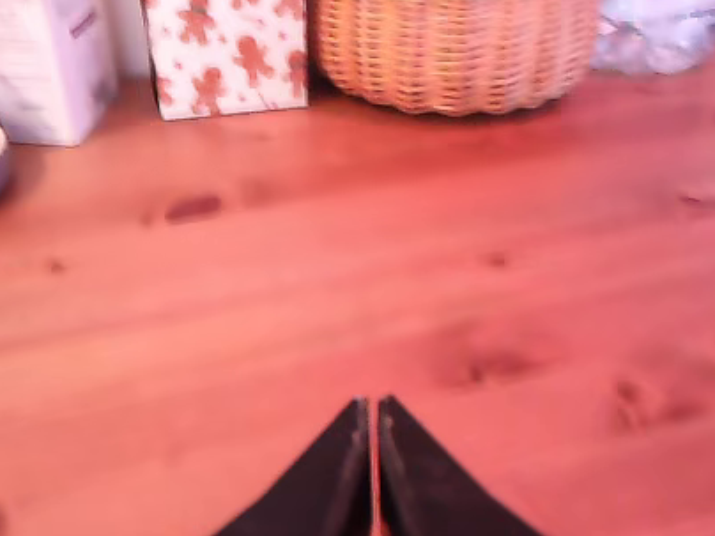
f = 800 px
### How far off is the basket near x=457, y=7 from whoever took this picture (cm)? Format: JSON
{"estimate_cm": 52.9}

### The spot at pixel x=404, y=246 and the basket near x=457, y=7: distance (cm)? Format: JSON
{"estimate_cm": 17.7}

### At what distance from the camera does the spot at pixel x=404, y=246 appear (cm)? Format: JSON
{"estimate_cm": 46.5}

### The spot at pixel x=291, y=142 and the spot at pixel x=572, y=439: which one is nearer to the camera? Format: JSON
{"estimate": "spot at pixel x=572, y=439"}

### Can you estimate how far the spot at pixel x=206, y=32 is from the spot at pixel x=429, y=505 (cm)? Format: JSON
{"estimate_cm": 51.5}

